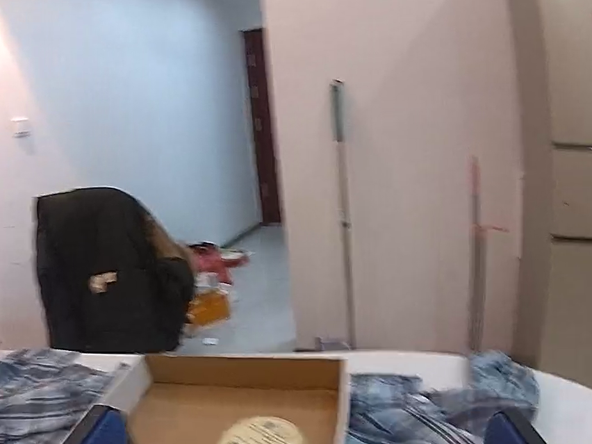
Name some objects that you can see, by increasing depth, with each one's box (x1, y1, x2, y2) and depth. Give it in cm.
1. black jacket: [35, 188, 195, 354]; 144.9 cm
2. cardboard box: [188, 288, 231, 327]; 238.7 cm
3. red bag: [189, 242, 249, 285]; 287.6 cm

